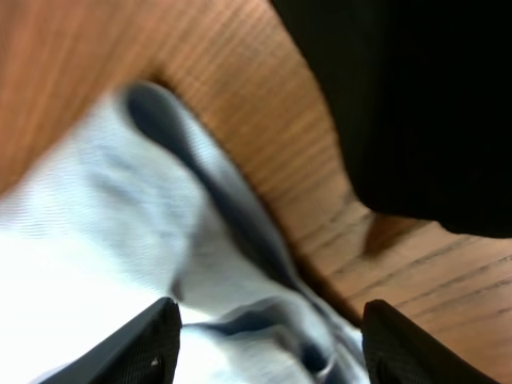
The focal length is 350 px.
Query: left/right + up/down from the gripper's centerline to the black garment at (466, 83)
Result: Right by 3.9 cm / up by 6.2 cm.
